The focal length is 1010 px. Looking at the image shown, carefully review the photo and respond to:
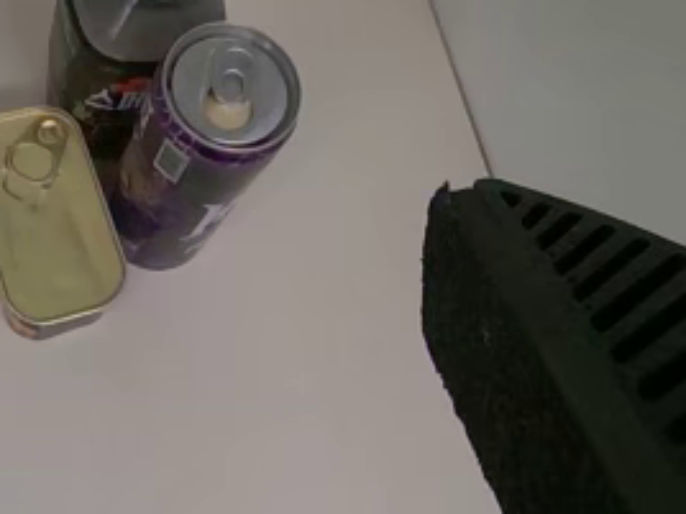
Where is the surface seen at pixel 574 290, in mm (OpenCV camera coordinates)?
(20, 3, 97)

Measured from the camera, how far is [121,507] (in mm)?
462

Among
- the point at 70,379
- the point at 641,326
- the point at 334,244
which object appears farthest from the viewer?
the point at 334,244

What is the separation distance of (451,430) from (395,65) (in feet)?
0.678

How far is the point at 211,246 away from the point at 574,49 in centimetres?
20.4

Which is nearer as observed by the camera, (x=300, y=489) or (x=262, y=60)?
(x=262, y=60)

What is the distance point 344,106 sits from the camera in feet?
1.872

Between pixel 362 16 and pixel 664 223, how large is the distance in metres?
0.210

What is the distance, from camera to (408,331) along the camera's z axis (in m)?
0.543

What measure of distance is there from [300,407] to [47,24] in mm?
241

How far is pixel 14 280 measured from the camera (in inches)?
16.91

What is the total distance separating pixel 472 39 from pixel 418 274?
142mm

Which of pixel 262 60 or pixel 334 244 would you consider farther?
pixel 334 244

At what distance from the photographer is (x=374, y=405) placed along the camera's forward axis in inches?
20.63

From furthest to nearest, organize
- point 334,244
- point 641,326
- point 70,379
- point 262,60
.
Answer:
point 334,244 → point 70,379 → point 262,60 → point 641,326

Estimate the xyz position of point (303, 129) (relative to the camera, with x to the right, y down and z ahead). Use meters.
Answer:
(-0.022, -0.071, 0.556)

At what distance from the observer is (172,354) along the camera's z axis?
1.614ft

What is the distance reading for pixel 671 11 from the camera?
1.489 ft

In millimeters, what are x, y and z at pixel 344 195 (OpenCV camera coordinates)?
(0, -34, 553)

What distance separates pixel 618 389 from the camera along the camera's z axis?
0.085 meters

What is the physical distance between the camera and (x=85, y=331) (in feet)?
1.572

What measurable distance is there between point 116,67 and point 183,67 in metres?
0.048

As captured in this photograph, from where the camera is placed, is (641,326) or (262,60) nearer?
(641,326)
